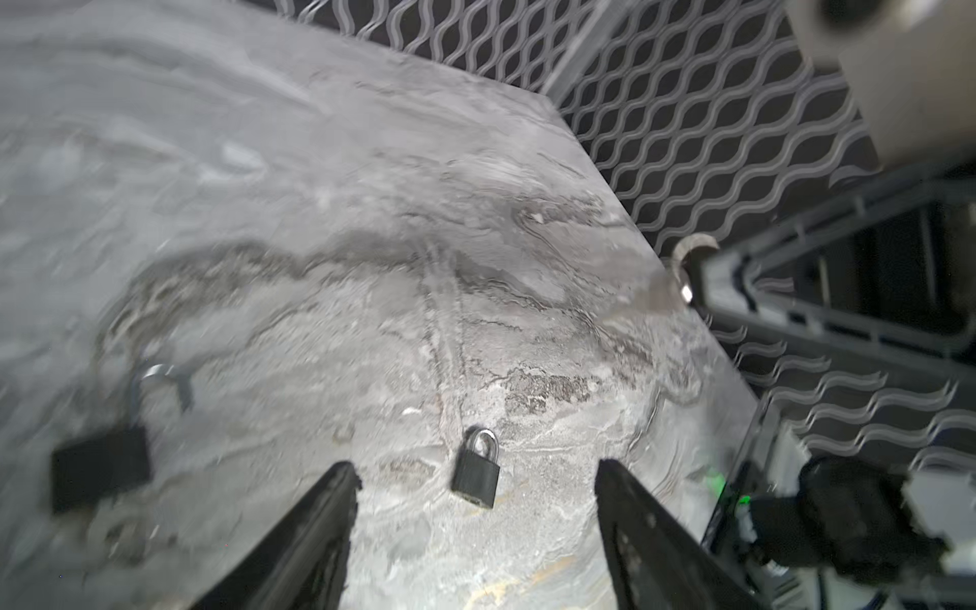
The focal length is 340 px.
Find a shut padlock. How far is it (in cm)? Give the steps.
Pixel: (475, 478)
Edge pixels: (456, 461), (499, 471)
Span in the image = sqrt((499 - 456)**2 + (471 - 461)**2) = 44 px
True span ~ 3.5 cm
Depth = focal length * true span / span in the image = 340 * 3.5 / 44 = 27.0 cm
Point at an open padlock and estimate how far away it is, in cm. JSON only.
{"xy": [99, 465], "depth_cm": 16.1}
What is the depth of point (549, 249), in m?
0.477
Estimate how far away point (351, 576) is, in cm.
19.7
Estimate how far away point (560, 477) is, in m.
0.304
